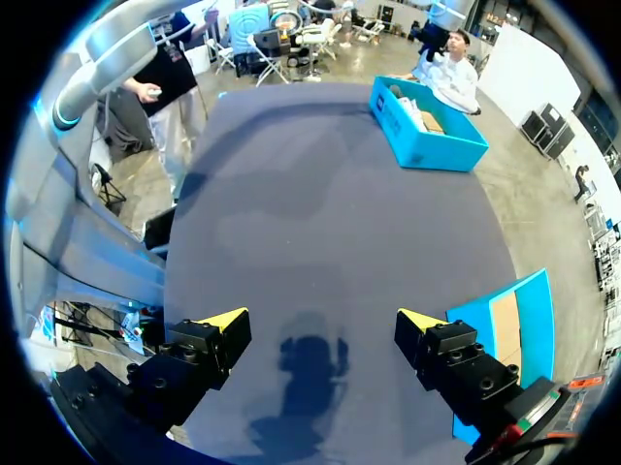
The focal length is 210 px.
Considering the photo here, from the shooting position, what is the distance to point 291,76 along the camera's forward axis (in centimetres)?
230.2

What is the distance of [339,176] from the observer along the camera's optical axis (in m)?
0.51

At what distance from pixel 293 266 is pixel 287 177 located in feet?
0.77

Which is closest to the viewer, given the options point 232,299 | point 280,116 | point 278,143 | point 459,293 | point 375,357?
point 375,357

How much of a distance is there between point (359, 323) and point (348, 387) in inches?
5.46

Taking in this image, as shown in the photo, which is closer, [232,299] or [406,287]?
[232,299]

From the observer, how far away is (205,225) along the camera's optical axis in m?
0.44

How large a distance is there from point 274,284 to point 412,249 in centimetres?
31.7

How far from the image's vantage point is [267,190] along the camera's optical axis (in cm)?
48.4

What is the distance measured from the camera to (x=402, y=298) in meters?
0.40

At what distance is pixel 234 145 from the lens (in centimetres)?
54.9

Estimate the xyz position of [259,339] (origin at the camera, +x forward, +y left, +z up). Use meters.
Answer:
(0.349, 0.125, -0.198)

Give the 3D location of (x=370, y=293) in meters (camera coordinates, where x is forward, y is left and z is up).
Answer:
(0.399, -0.094, -0.112)

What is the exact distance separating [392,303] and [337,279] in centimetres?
12.7

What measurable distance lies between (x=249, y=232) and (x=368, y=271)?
0.895ft

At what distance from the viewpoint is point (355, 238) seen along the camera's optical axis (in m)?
0.45

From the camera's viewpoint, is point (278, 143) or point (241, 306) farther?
point (278, 143)

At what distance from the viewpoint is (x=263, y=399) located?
0.30 metres

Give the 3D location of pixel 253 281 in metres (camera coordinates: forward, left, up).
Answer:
(0.395, 0.144, -0.089)

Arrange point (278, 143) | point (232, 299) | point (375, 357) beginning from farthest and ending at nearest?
point (278, 143) > point (232, 299) > point (375, 357)

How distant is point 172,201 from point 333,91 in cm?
149.0

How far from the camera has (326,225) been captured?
0.45 metres

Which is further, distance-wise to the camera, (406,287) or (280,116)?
(280,116)
